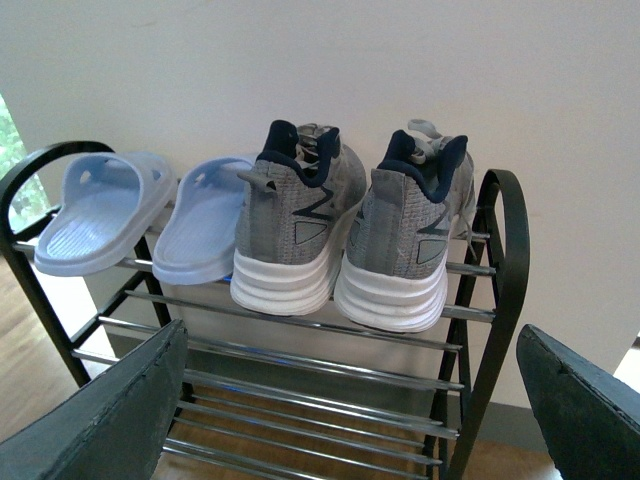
distance from camera to the slipper at 96,244?
A) 0.191 m
B) 0.387 m
Answer: B
The shoe at 305,187 vs the navy tongue at 283,135, closer to tool tip?
A) the shoe
B) the navy tongue
Answer: A
Does the slipper at 96,244 appear on the left or right relative to the tool tip?
A) right
B) left
Answer: B
